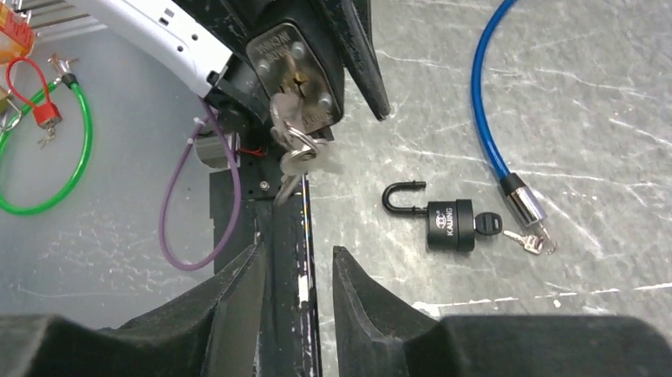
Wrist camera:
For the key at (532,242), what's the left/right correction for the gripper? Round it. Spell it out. right twenty-five centimetres
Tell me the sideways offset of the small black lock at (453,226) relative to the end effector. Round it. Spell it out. right sixteen centimetres
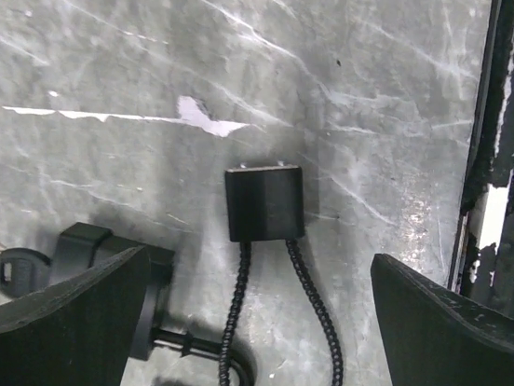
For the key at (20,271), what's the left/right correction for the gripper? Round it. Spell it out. left eleven centimetres
